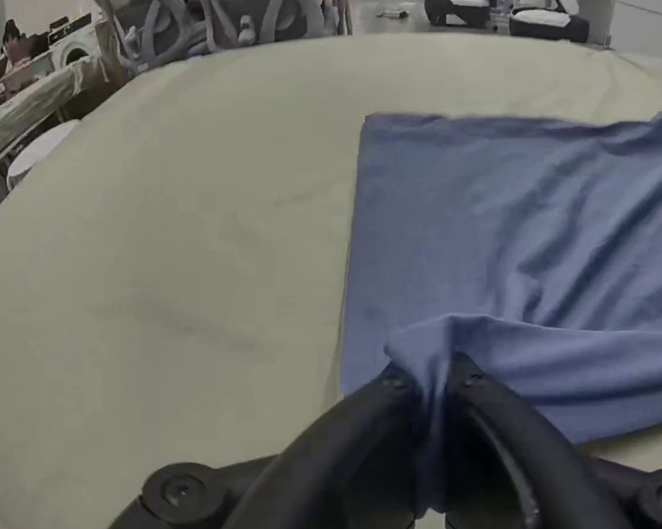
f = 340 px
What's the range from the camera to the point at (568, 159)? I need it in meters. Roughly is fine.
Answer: 0.30m
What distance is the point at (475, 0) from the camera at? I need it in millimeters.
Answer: 2484mm
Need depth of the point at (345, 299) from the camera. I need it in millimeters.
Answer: 253mm
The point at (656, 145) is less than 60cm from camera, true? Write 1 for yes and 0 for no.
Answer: 1
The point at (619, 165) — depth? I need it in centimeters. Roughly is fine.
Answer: 28cm
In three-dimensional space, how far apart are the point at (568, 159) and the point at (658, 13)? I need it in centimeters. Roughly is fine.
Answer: 333cm
